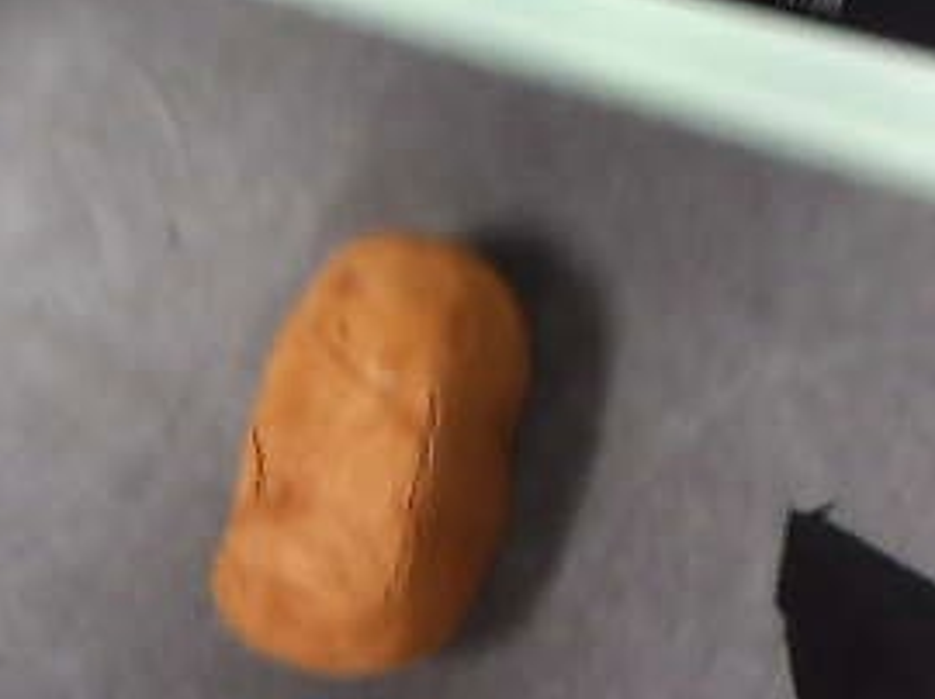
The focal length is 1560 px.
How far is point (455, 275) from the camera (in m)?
0.319
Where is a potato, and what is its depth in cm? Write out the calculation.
Location: (361, 541)
Edges: (325, 674), (437, 238)
Apparent span = √((437 − 325)² + (674 − 238)²) = 450 px
True span ≈ 9.0 cm
Distance from the camera = focal length × true span / apparent span = 1560 × 9.0 / 450 = 31.2 cm
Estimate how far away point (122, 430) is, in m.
0.393
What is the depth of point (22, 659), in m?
0.387
